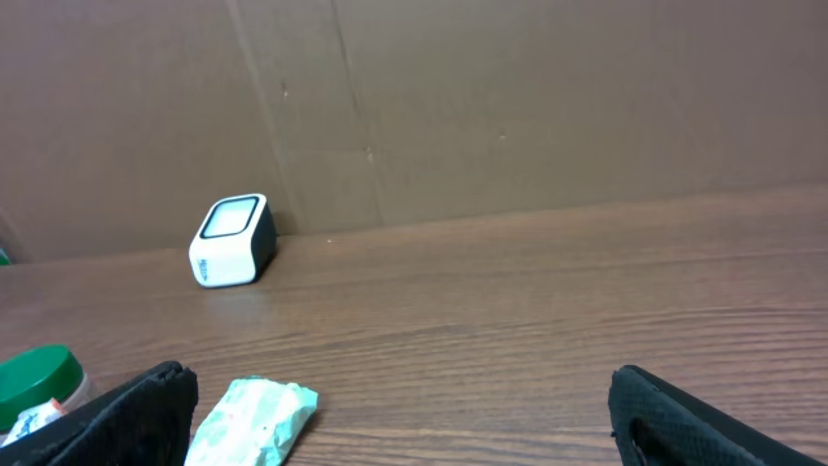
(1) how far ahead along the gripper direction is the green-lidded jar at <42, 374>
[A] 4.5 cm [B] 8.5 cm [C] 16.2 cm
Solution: [C] 16.2 cm
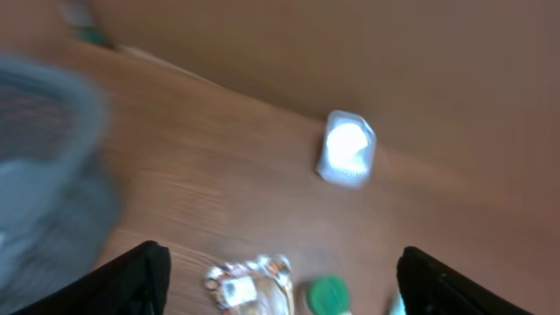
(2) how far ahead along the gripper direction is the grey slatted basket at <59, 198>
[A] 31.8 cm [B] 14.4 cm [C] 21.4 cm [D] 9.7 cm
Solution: [B] 14.4 cm
